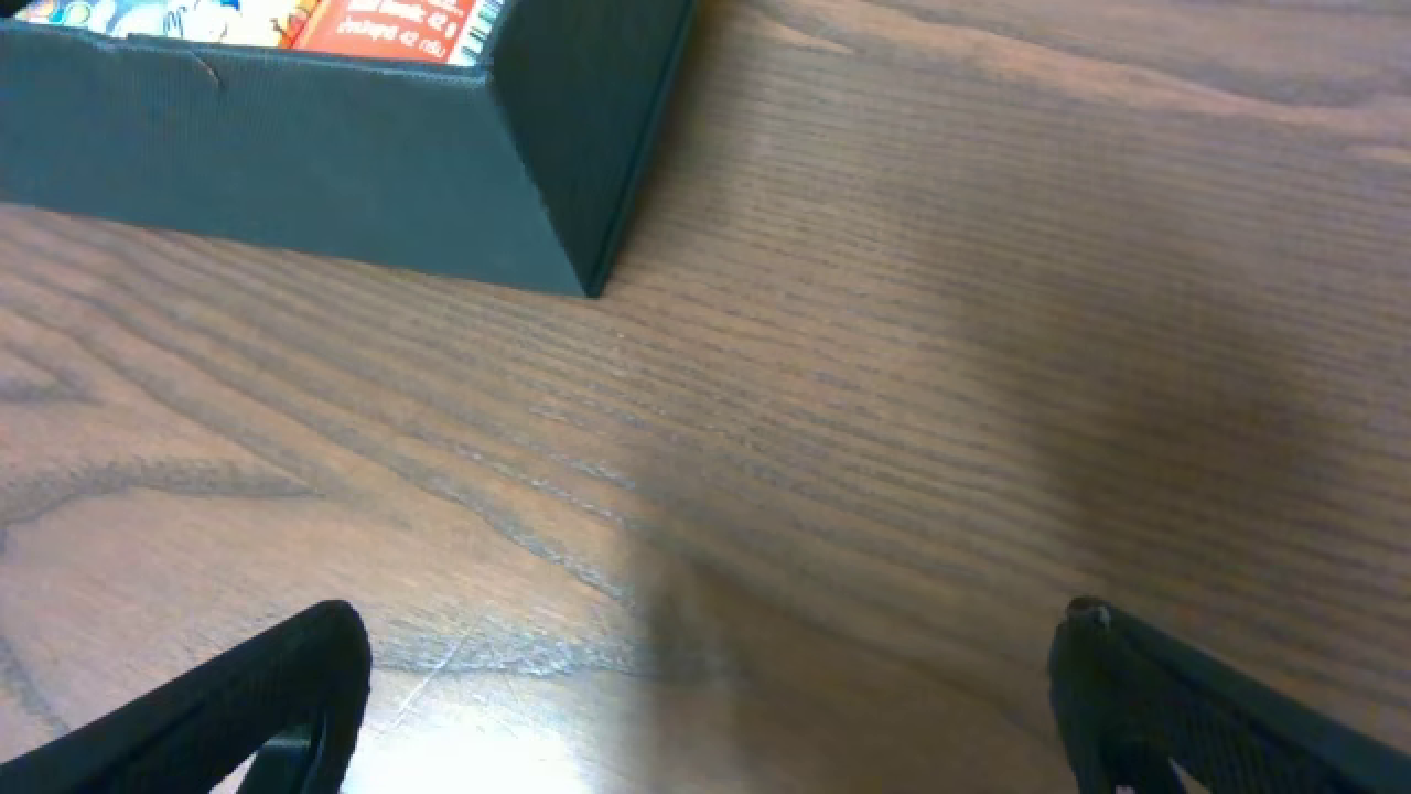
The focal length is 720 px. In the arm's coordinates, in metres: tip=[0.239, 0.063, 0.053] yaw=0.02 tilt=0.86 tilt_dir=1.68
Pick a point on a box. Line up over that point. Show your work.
Box: at (433, 168)
Where the gripper would land: (729, 682)
Gap right in the picture ≈ -0.060 m
Gap up in the picture ≈ 0.100 m
Picture right, in the arm's axes = (cos(yaw), sin(yaw)) = (cos(0.02), sin(0.02)) = (1.000, 0.020)
Picture up, in the arm's axes = (-sin(yaw), cos(yaw)) = (-0.020, 1.000)
Move = gap right × picture right + gap up × picture up = -0.060 × (1.000, 0.020) + 0.100 × (-0.020, 1.000) = (-0.062, 0.099) m
Target = tip + move = (0.239, 0.063) + (-0.062, 0.099) = (0.177, 0.162) m
Length of the move = √((-0.062)² + 0.099²) = 0.117 m
Lined up before the move (within 0.02 m)? 0.117 ≥ 0.02, so no
